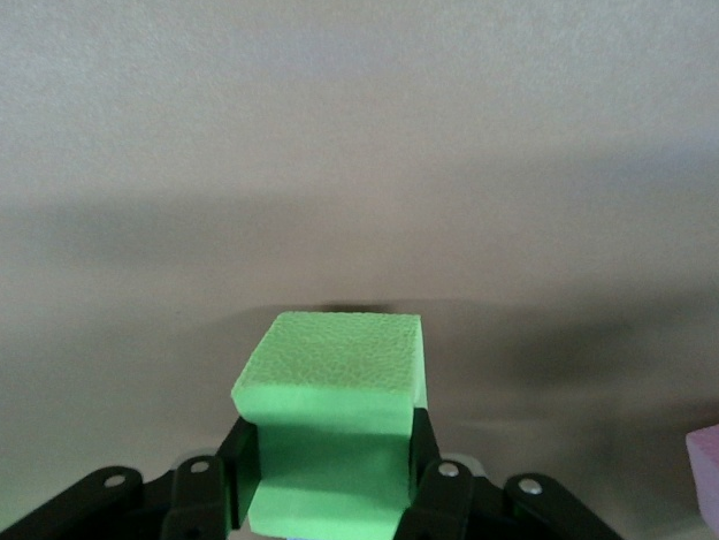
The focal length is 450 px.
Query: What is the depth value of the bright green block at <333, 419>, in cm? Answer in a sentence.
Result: The picture puts the bright green block at <333, 419> at a depth of 13.2 centimeters.
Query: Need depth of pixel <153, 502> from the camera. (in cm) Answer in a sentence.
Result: The picture puts pixel <153, 502> at a depth of 10.7 centimeters.
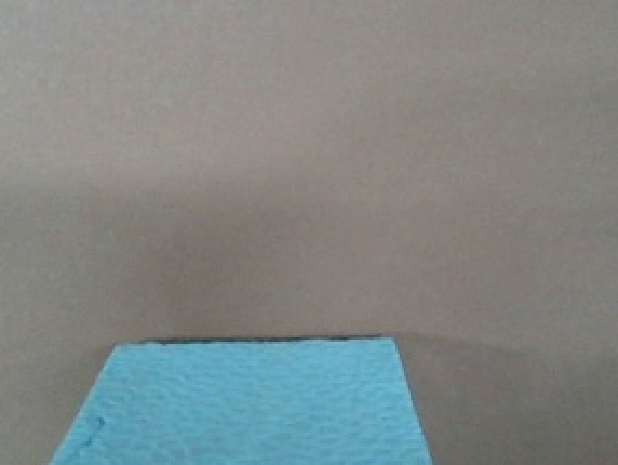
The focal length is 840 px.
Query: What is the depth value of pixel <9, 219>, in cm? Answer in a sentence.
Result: The picture puts pixel <9, 219> at a depth of 17.3 centimeters.
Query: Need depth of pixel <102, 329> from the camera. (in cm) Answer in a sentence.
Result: The picture puts pixel <102, 329> at a depth of 17.9 centimeters.
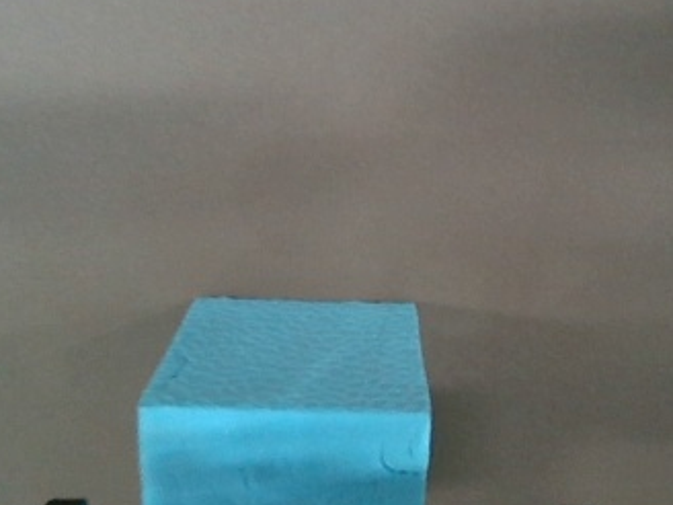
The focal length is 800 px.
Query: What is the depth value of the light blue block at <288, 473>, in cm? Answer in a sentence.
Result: The picture puts the light blue block at <288, 473> at a depth of 15.9 centimeters.
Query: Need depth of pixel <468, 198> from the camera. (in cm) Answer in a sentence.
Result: The picture puts pixel <468, 198> at a depth of 19.8 centimeters.
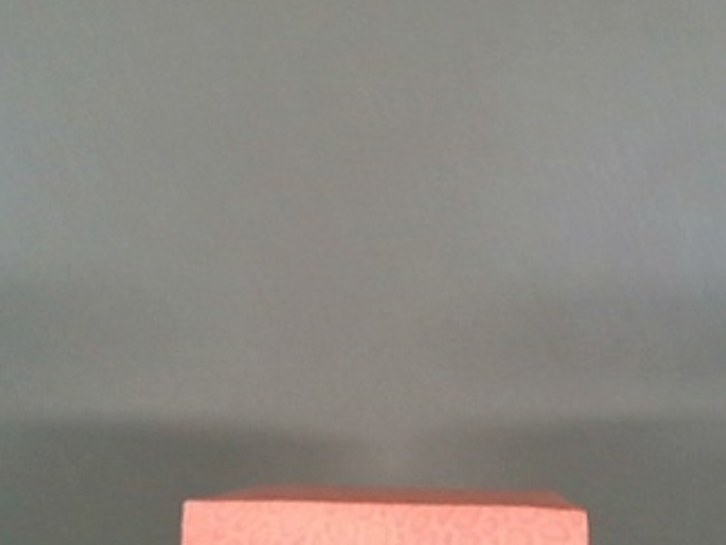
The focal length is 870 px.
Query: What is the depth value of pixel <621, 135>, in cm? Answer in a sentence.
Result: The picture puts pixel <621, 135> at a depth of 27.3 centimeters.
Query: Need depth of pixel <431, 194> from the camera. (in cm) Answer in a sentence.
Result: The picture puts pixel <431, 194> at a depth of 27.3 centimeters.
